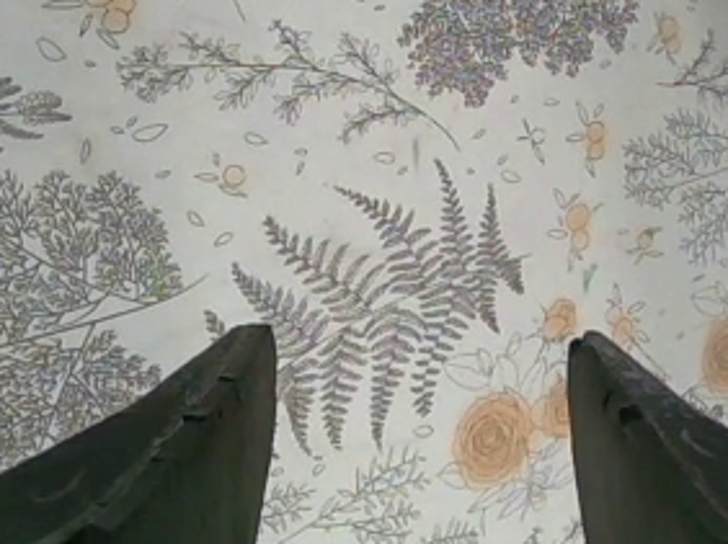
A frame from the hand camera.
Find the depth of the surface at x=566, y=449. 17.3 inches
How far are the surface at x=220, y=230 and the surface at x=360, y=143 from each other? 2.4 inches
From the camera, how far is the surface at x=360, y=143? 14.2 inches
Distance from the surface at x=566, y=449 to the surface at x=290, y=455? 5.3 inches
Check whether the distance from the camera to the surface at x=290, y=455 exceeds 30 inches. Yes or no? no
